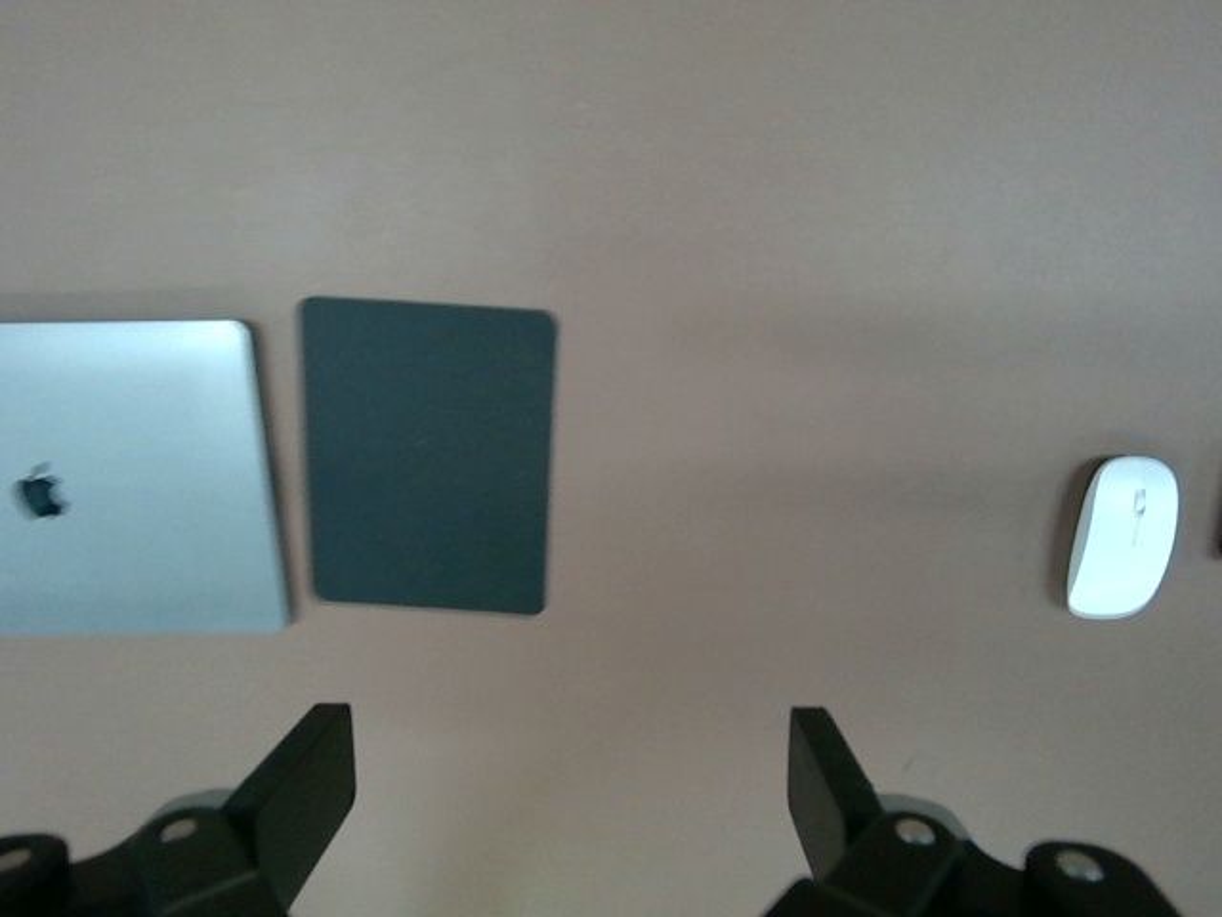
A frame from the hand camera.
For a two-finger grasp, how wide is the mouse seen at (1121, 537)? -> Approx. 2.4 inches.
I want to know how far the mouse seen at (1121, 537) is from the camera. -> Approx. 18.7 inches.
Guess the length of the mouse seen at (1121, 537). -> Approx. 4.4 inches.
